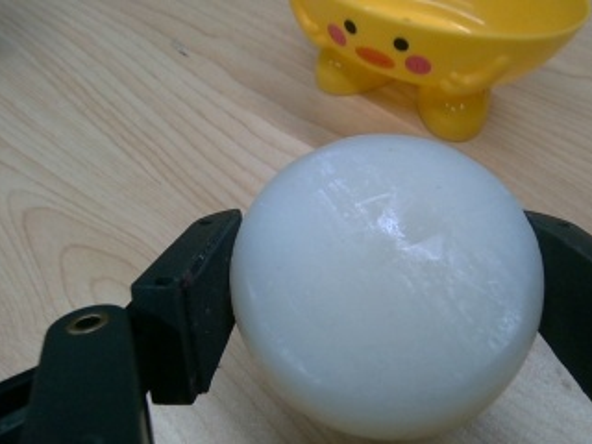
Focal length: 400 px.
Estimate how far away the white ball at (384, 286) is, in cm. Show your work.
Real span: about 6.1 cm
Endpoints: (232, 286), (542, 286)
Span in the image = 542 - 232 = 310 px
Distance from the camera = focal length * real span / span in the image = 400 * 6.1 / 310 = 7.9 cm
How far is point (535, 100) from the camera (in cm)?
19.4
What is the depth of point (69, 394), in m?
0.051
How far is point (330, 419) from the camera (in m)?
0.070
